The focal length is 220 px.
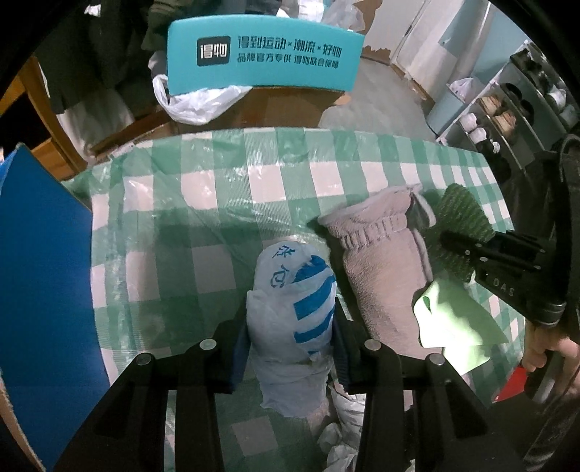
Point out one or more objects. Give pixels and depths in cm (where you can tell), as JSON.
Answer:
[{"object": "green-checked cloth", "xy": [218, 203], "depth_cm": 17.3}, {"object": "light green cloth", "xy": [453, 327], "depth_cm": 15.7}, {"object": "blue panel", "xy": [40, 272]}, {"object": "teal sign", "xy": [265, 55], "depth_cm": 25.9}, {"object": "grey fleece mitt", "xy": [381, 261], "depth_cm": 14.4}]

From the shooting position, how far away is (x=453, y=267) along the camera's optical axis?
0.176m

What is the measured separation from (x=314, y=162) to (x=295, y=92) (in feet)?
0.844

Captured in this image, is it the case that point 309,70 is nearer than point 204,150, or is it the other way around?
point 204,150

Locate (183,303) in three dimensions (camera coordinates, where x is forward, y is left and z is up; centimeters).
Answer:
(14.3, 7.5, -4.2)

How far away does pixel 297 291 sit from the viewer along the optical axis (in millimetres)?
86

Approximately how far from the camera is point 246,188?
184 millimetres

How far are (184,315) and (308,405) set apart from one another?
10.2cm

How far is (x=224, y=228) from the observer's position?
17.0 cm

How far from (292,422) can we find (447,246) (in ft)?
0.688

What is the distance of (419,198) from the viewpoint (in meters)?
0.143

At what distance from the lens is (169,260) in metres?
0.148

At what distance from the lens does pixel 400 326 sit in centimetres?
14.1

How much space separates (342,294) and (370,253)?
0.052 metres

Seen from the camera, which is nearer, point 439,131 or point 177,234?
point 177,234

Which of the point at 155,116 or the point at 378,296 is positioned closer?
the point at 378,296

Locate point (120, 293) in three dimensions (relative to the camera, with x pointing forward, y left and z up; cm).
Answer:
(12.8, 12.6, -3.6)

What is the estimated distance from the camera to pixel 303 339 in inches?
3.31
